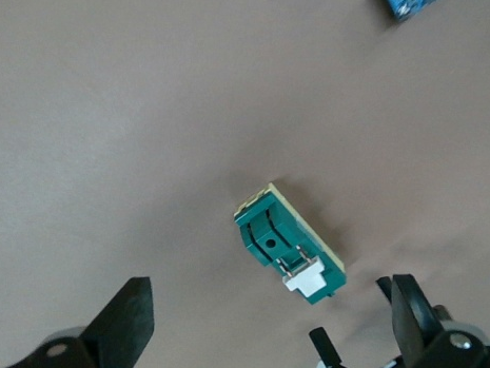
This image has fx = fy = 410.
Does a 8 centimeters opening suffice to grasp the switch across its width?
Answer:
Yes
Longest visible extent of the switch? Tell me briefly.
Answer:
About 12.3 centimeters.
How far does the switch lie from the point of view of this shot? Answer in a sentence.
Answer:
The depth is 35.5 centimeters.
